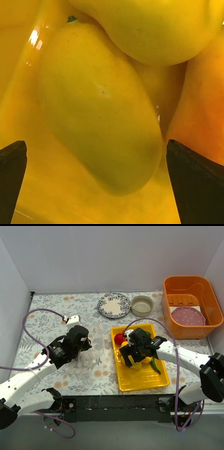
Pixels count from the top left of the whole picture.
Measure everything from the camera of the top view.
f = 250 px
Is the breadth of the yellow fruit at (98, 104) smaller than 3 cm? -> No.
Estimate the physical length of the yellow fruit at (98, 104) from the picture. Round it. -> 10 cm.
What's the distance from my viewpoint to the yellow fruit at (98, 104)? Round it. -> 13 cm.
